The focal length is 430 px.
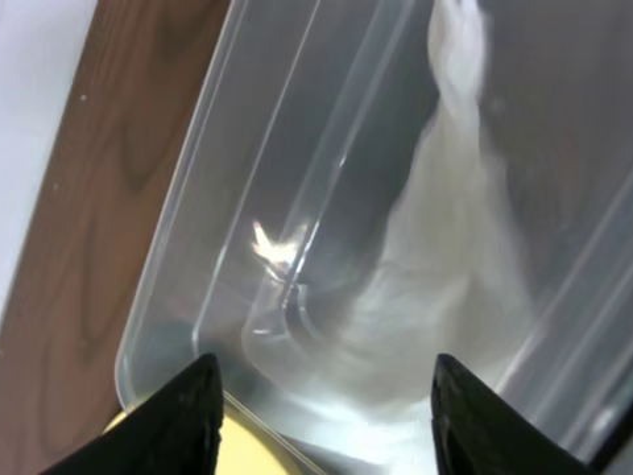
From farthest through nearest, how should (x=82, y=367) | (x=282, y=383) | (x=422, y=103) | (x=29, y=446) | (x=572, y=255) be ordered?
1. (x=29, y=446)
2. (x=82, y=367)
3. (x=282, y=383)
4. (x=422, y=103)
5. (x=572, y=255)

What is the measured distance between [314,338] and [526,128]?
0.144m

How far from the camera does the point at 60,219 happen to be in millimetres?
343

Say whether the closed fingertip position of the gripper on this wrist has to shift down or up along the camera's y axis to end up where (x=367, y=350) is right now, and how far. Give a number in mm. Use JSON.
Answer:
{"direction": "down", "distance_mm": 22}

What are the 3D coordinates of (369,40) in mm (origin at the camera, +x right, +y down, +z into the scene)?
(26, -95, 205)

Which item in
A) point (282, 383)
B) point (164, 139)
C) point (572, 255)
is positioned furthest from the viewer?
point (164, 139)

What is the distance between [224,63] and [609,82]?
198mm

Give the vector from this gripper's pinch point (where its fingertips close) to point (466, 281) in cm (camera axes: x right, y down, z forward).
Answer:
(6.6, -1.5, 9.5)

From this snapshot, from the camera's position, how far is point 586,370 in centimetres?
17.7

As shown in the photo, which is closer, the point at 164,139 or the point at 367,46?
the point at 367,46

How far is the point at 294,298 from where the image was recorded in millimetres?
232

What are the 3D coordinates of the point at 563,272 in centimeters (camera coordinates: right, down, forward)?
(10.5, 1.5, 17.8)

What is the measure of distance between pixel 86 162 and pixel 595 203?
331 millimetres

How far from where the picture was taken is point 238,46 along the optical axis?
0.802 ft

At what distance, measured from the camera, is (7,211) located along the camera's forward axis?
0.332 metres

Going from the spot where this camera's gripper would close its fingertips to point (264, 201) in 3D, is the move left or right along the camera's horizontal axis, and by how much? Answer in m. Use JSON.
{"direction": "left", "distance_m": 0.030}

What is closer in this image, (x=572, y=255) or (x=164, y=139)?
(x=572, y=255)

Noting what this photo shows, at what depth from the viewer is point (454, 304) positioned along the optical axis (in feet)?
0.630

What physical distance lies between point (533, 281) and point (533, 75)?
87 millimetres

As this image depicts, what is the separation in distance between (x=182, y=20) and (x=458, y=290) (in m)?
0.239

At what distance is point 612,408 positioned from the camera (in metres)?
0.174

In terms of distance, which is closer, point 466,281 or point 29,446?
point 466,281

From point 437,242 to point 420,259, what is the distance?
1.1 cm

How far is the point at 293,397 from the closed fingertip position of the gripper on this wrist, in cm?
15.3

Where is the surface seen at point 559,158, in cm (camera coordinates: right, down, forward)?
(10.2, -3.3, 17.6)

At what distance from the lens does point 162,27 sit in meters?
0.285

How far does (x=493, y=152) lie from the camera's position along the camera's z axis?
18.4 centimetres
